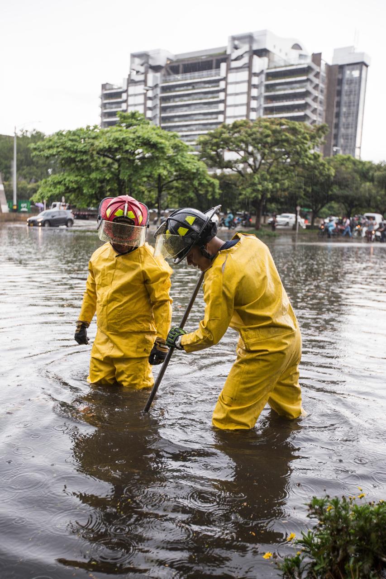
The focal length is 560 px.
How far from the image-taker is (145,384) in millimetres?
4734

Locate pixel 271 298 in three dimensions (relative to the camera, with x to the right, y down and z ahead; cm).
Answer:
(50, 6, 359)

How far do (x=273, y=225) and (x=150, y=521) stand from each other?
4100cm

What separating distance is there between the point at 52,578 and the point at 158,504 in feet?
2.45

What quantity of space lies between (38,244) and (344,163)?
48.2 meters

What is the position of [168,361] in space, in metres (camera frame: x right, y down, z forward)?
(-0.18, 0.52, 4.03)

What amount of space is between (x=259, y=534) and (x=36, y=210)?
2103 inches

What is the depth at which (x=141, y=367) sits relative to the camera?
4.65m

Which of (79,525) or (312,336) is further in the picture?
(312,336)

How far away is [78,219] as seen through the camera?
52562 mm

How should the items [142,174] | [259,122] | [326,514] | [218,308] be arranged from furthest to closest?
1. [259,122]
2. [142,174]
3. [218,308]
4. [326,514]

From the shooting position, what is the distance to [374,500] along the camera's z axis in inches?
123

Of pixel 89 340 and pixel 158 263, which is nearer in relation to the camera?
pixel 158 263

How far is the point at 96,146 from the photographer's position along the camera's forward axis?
2786 centimetres

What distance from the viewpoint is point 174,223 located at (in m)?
3.52

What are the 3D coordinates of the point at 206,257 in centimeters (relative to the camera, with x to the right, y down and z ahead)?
(9, -21, 362)

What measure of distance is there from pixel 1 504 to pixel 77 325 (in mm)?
2083

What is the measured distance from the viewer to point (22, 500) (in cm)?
302

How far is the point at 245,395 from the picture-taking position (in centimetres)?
369

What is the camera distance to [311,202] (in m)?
52.5

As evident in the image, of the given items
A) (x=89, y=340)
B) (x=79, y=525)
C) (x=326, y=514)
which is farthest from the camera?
(x=89, y=340)

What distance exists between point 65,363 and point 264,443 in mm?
2598
